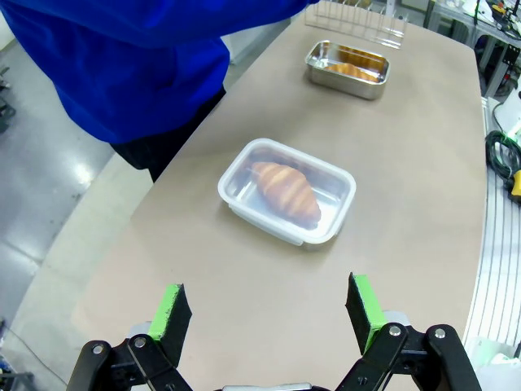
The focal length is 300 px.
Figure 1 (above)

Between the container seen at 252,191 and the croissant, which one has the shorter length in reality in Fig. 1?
croissant
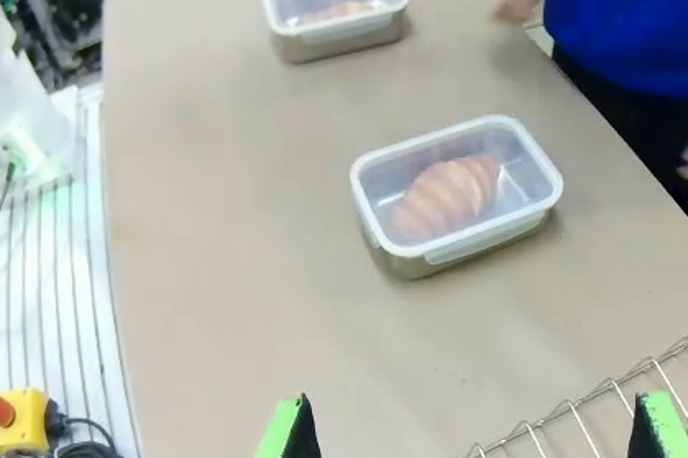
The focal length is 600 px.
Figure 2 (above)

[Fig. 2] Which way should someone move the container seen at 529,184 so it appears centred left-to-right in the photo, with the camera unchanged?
left
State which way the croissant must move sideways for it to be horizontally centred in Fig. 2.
left
